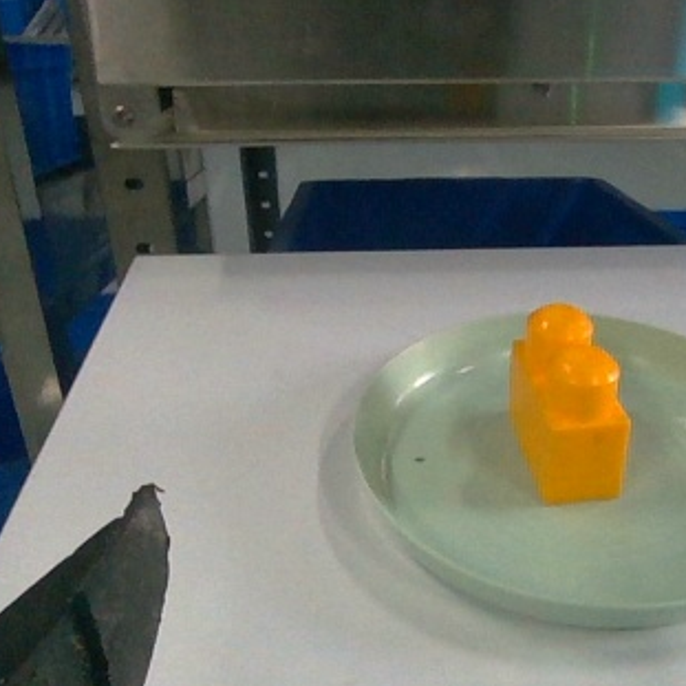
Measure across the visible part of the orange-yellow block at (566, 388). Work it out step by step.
Actual size ≈ 7.7 cm
Edge pixels: (557, 303), (578, 502)
Size in the image = sqrt((578 - 557)^2 + (502 - 303)^2) = 200 px
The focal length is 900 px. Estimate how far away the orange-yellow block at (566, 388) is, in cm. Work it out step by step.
Depth = focal length * actual size / size in the image = 900 * 7.7 / 200 = 34.6 cm
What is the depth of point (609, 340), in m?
0.43
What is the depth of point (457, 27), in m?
0.45
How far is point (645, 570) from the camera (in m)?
0.31
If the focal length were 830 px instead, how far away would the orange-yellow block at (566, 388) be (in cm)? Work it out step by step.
Depth = focal length * actual size / size in the image = 830 * 7.7 / 200 = 32.0 cm
